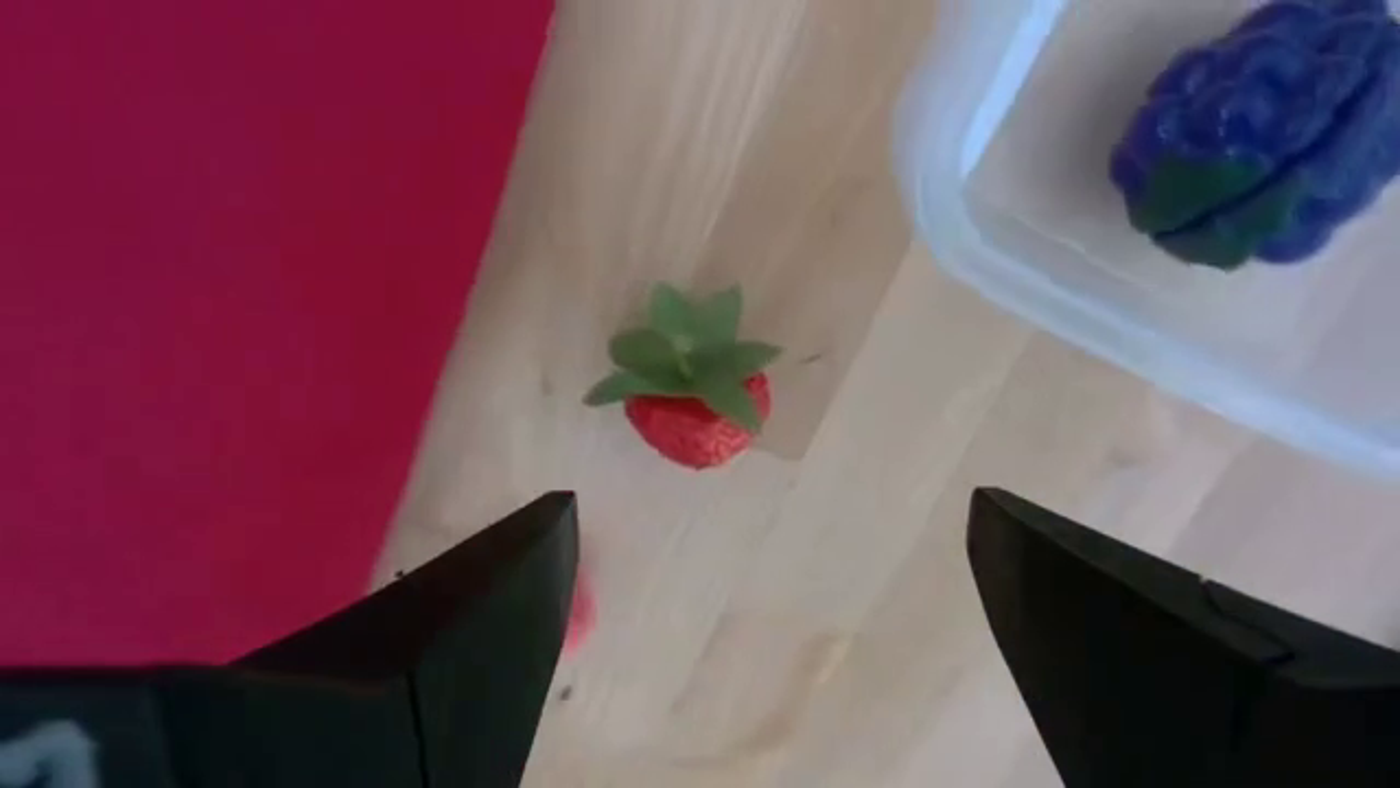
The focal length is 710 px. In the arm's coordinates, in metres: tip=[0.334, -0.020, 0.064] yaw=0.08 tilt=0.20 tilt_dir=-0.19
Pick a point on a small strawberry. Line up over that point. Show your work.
Small strawberry: pixel (687, 381)
Spot straight below the gripper: (711, 399)
Error right in the image ≈ -0.004 m
Error up in the image ≈ 0.002 m
Image right, in the arm's axes = (cos(yaw), sin(yaw)) = (cos(0.08), sin(0.08)) = (0.997, 0.080)
Image up, in the arm's axes = (-sin(yaw), cos(yaw)) = (-0.080, 0.997)
Move = error right · image right + error up · image up = -0.004 · (0.997, 0.080) + 0.002 · (-0.080, 0.997) = (-0.004, 0.002) m
Target = tip + move = (0.334, -0.020) + (-0.004, 0.002) = (0.330, -0.018) m
Length of the move = √((-0.004)² + 0.002²) = 0.004 m
Already lined up (within 0.02 m)? 0.004 < 0.02, so yes
